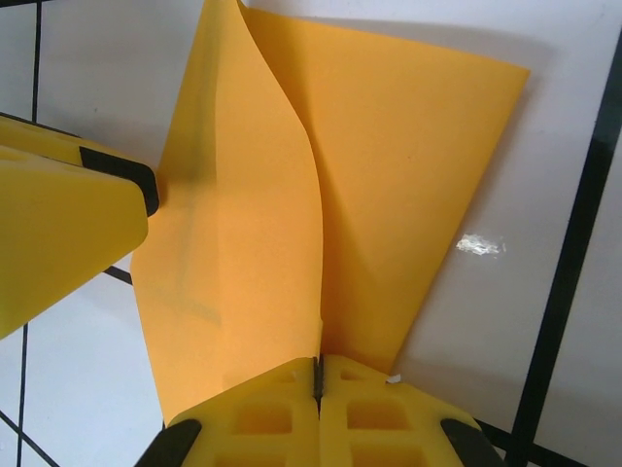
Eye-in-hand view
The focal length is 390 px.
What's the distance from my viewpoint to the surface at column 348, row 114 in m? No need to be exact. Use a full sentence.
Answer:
From where the picture was taken, the surface at column 348, row 114 is about 0.09 meters away.
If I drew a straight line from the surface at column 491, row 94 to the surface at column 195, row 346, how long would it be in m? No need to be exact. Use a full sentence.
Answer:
The surface at column 195, row 346 lies at a distance from the surface at column 491, row 94 of about 0.10 meters.
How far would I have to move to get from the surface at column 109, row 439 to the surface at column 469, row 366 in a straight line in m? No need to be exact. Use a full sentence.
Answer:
The segment joining the surface at column 109, row 439 and the surface at column 469, row 366 has a length of 0.14 meters.
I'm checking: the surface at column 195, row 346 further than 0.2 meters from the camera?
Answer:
No
